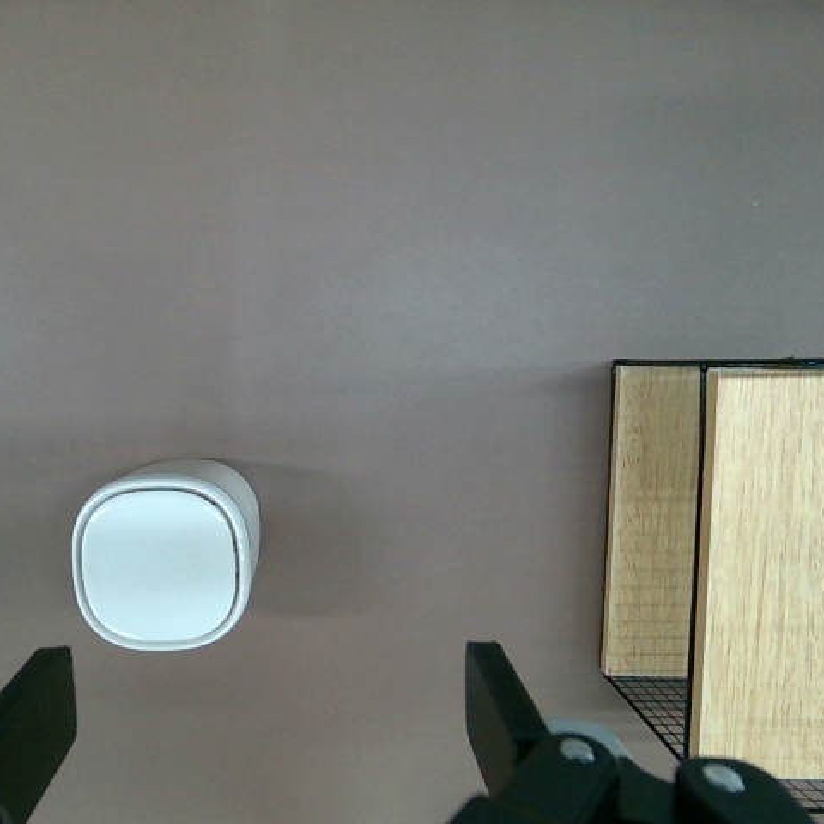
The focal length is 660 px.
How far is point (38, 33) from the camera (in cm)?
59.0
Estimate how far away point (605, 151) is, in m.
0.589
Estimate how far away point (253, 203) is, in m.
0.599
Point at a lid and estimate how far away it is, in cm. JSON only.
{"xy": [157, 550], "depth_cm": 48.6}
